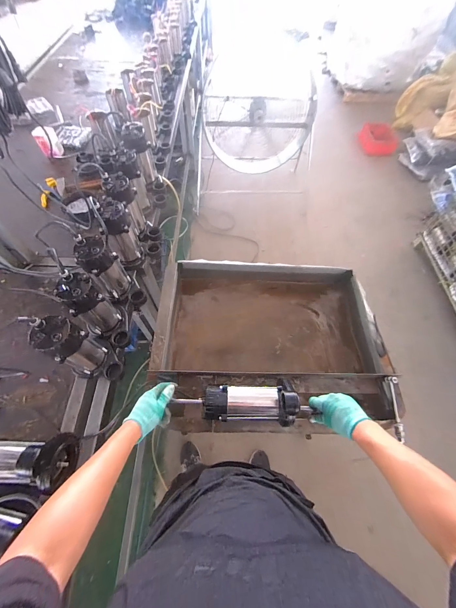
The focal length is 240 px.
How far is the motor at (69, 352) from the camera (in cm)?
64.6
